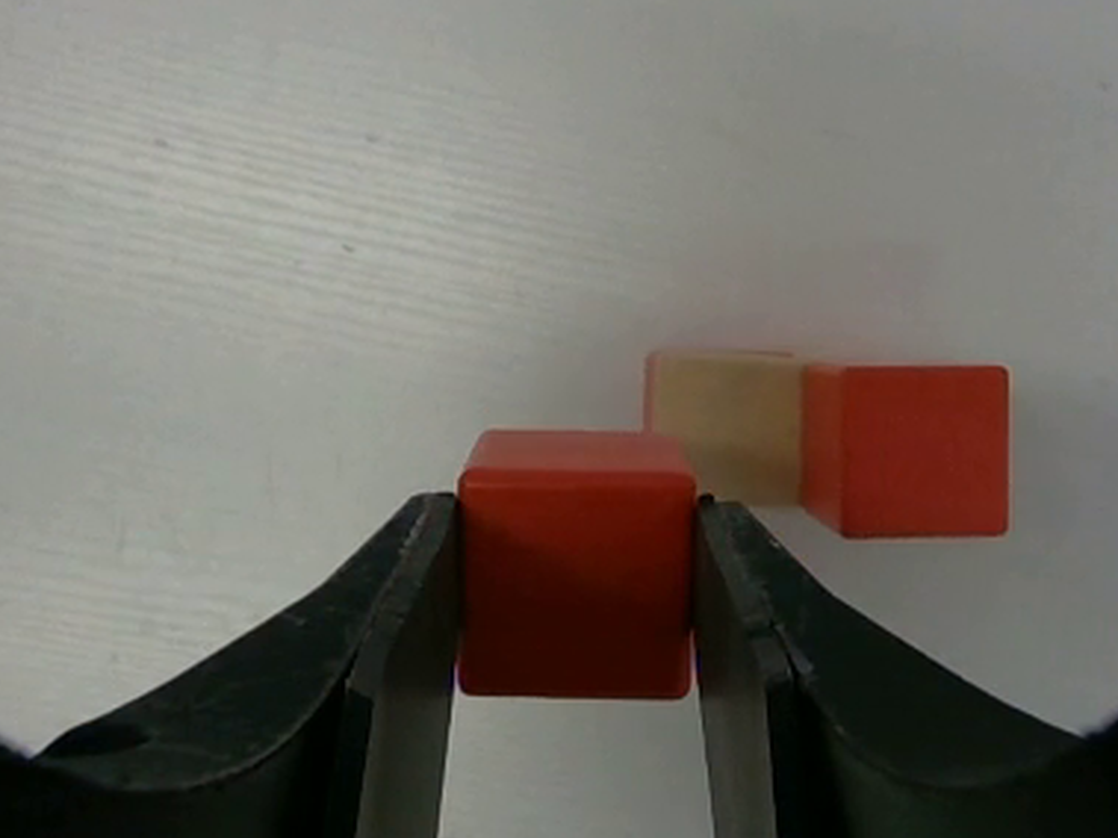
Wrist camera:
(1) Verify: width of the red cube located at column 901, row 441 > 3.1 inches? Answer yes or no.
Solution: No
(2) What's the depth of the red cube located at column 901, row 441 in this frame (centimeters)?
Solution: 19.5 centimeters
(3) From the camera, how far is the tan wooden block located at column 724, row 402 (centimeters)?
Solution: 22.4 centimeters
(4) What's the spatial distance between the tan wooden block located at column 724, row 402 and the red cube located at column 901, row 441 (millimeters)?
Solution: 39 millimeters
